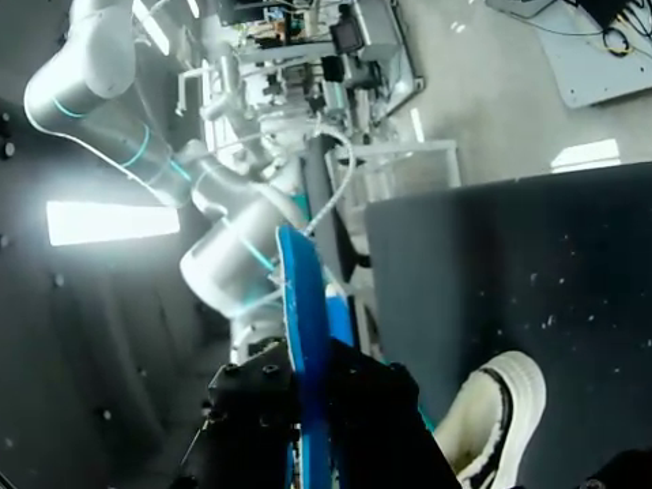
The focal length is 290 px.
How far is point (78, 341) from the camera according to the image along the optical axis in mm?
1974

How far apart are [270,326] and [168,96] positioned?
600.3 centimetres

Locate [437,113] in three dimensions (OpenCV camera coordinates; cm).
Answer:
(65.8, -75.3, 146.4)

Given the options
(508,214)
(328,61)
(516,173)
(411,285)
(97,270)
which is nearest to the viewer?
(508,214)

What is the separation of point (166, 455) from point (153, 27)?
5.594 metres

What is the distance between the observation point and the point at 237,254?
340 mm

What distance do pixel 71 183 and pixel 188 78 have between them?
165.3cm

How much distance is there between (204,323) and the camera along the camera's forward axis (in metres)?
5.752

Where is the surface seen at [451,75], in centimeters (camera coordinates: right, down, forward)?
(66.7, -87.3, 121.4)

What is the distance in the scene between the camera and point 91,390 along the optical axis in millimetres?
1995

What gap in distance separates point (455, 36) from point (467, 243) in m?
1.372

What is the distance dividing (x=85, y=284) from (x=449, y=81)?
137.86 inches

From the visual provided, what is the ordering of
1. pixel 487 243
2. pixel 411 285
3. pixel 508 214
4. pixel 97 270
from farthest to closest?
pixel 97 270, pixel 411 285, pixel 487 243, pixel 508 214

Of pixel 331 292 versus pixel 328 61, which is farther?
pixel 328 61

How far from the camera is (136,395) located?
2.448 meters

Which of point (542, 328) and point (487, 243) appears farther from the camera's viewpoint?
point (487, 243)

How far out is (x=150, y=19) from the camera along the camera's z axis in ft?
7.938

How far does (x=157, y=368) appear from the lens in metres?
3.497

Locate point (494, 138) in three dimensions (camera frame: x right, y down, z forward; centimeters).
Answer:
(75.8, -46.5, 106.2)

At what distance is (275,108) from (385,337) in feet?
11.904

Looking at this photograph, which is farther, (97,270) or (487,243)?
(97,270)

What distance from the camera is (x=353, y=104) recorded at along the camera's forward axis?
298.6 cm

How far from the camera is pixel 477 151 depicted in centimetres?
121.6
